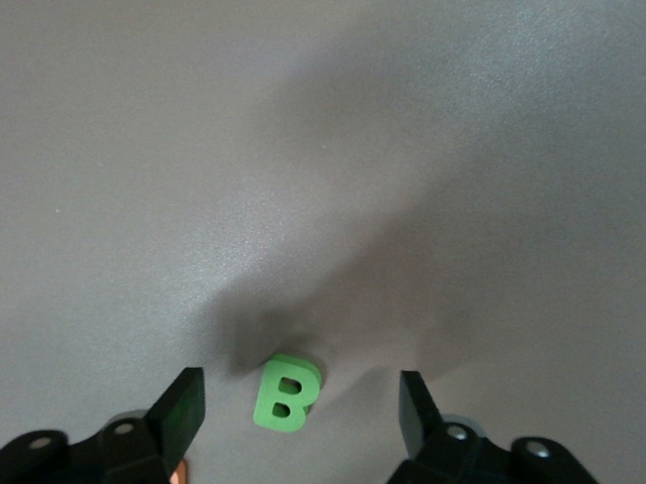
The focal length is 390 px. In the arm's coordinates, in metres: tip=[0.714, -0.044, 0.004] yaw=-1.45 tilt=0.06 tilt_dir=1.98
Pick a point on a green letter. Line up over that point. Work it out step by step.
Green letter: pixel (287, 392)
Going straight down, the gripper lands at: (301, 393)
Gap right in the picture ≈ -0.006 m
Gap up in the picture ≈ 0.000 m
Picture right, in the arm's axes = (cos(yaw), sin(yaw)) = (cos(-1.45), sin(-1.45)) = (0.121, -0.993)
Picture up, in the arm's axes = (-sin(yaw), cos(yaw)) = (0.993, 0.121)
Move = gap right * picture right + gap up * picture up = -0.006 * (0.121, -0.993) + 0.000 * (0.993, 0.121) = (-0.001, 0.006) m
Target = tip + move = (0.714, -0.044) + (-0.001, 0.006) = (0.713, -0.038) m
Distance to move = sqrt((-0.001)^2 + 0.006^2) = 0.006 m
Lined up already (within 0.02 m)? 0.006 < 0.02, so yes
